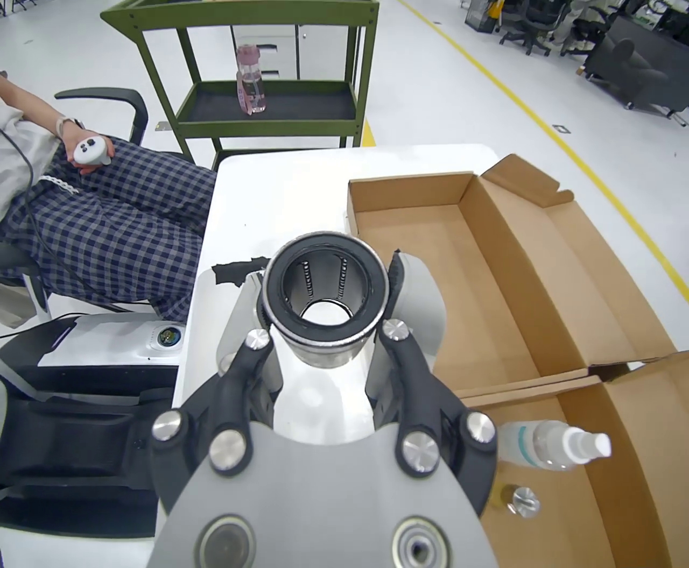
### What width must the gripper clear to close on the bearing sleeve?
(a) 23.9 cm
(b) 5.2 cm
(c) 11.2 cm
(b)

